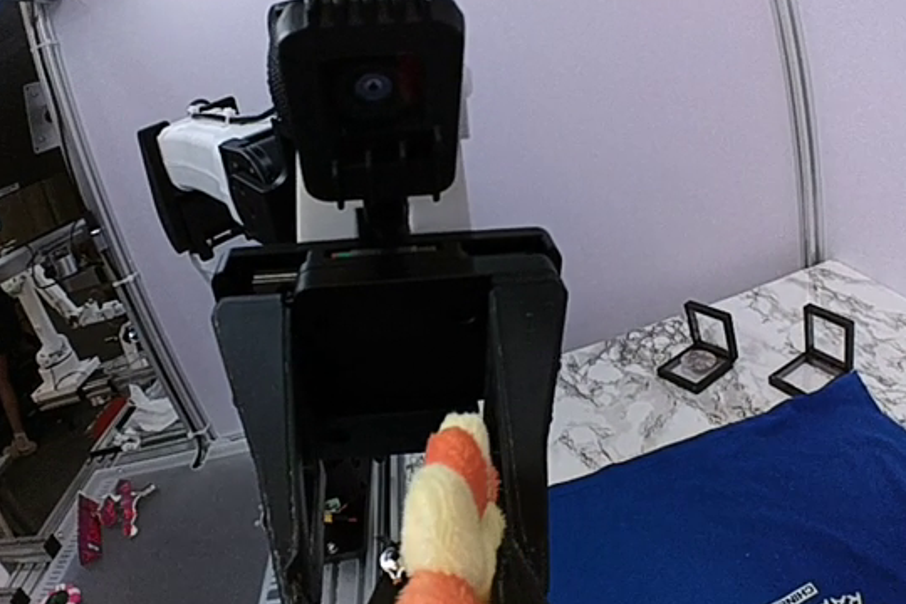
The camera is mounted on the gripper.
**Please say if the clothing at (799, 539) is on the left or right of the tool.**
Right

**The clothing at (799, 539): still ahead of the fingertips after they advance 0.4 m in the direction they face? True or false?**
False

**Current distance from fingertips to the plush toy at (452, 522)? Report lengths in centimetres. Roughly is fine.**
Approx. 3 cm

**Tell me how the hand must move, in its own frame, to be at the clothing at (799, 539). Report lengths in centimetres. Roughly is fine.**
29 cm to the right, then 28 cm down, then 19 cm forward

